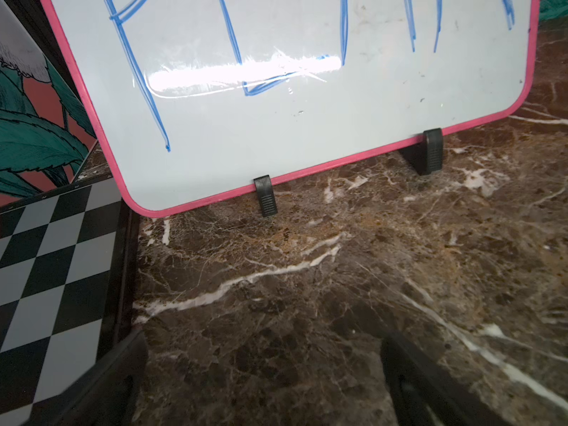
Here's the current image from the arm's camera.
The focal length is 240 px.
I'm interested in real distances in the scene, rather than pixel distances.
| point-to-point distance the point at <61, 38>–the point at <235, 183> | 6 inches. |
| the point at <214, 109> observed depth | 7 inches. |
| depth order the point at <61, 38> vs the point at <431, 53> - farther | The point at <431, 53>. |
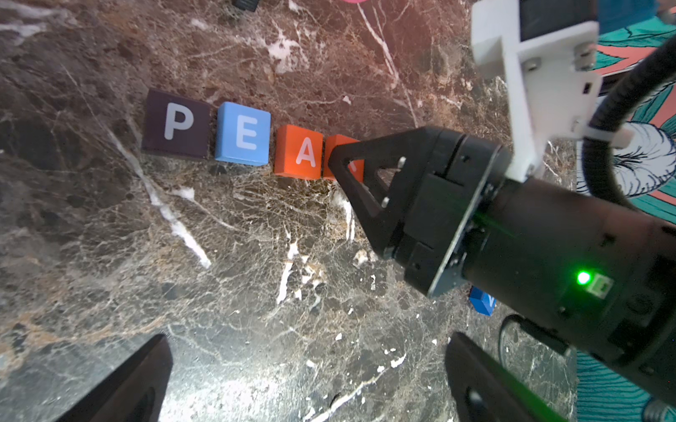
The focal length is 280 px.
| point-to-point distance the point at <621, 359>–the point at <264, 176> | 7 inches. |
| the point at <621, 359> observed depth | 5 inches. |
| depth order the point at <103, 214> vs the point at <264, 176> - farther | The point at <264, 176>. |
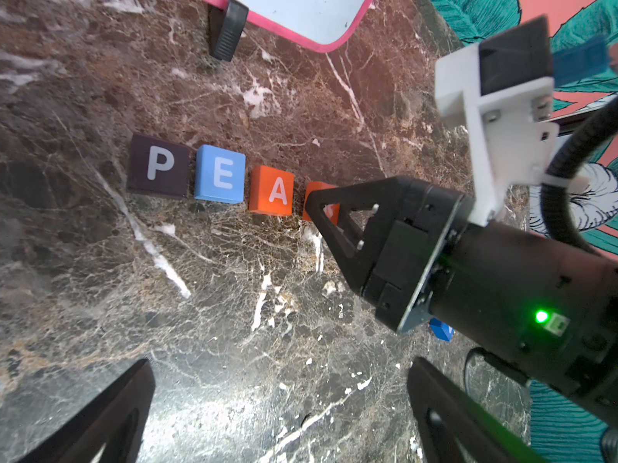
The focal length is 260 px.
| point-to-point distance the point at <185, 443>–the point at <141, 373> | 4 inches. |
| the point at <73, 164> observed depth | 5 inches. |
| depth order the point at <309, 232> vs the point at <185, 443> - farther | The point at <309, 232>. |
